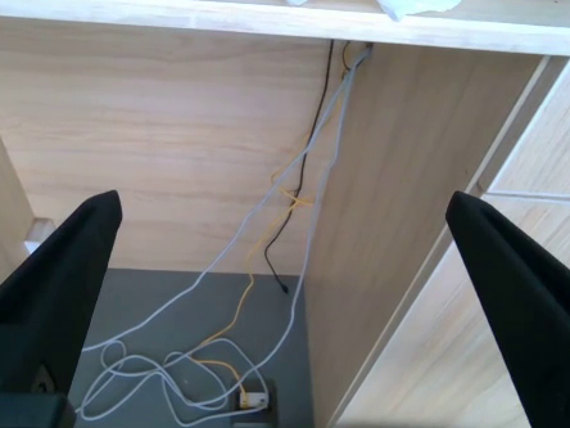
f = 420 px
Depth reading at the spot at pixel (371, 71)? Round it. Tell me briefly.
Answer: That's 0.74 metres.
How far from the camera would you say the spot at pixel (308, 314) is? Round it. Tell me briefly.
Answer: Depth: 1.18 metres.
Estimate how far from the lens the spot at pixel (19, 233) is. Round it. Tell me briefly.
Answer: I'd estimate 1.03 metres.
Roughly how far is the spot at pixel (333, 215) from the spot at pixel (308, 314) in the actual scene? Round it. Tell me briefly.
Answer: I get 0.34 metres.
